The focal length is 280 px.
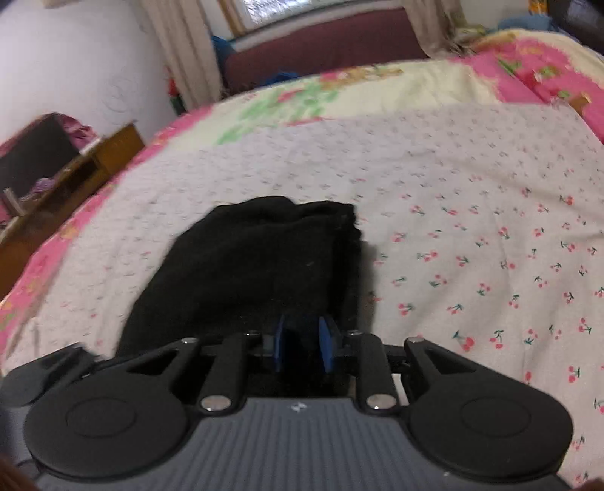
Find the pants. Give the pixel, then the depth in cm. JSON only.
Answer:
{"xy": [256, 257], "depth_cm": 21.6}

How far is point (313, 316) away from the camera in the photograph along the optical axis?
0.546 feet

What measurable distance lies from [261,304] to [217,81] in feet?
7.965

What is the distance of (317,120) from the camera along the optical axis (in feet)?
1.917

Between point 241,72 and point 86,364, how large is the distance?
2.413 meters

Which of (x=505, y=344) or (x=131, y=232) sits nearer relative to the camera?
(x=505, y=344)

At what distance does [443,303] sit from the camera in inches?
7.85

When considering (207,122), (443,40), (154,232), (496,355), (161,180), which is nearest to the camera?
(496,355)

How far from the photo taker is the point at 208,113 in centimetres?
114.1

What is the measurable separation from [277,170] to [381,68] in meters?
0.742

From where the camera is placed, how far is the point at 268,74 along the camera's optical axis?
189.4 centimetres

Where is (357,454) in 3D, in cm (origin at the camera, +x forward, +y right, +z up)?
(4.0, 1.1, -3.7)

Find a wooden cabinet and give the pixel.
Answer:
(63, 170)

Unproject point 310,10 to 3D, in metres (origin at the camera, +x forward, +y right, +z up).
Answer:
(1.574, 0.103, 1.858)

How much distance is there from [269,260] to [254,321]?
0.051 m

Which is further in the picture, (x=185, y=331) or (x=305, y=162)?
(x=305, y=162)

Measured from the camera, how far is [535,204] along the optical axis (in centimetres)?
23.3

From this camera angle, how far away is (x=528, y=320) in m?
0.159

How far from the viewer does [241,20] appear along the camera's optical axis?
71.70 inches
